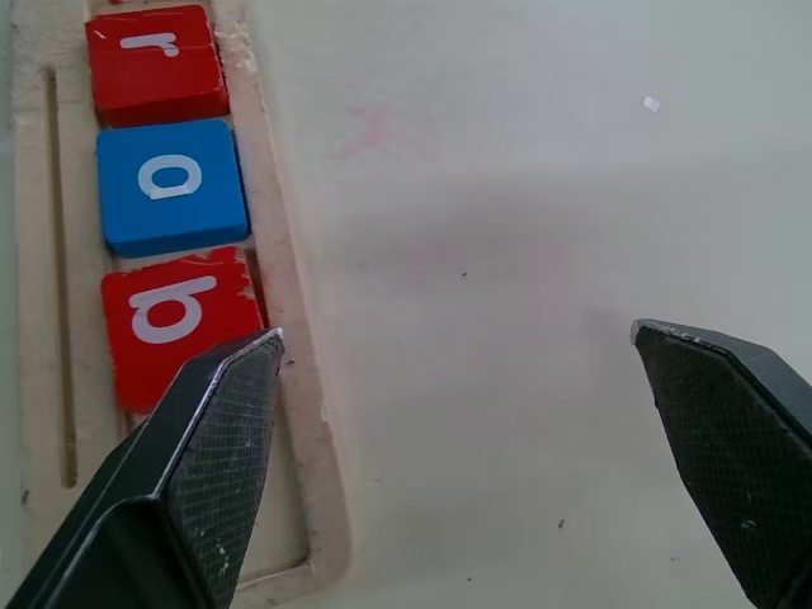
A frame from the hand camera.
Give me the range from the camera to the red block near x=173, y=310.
About 11 centimetres.
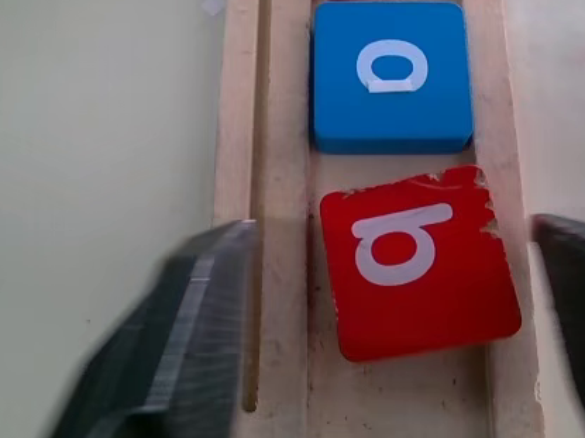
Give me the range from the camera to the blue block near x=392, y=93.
About 11 centimetres.
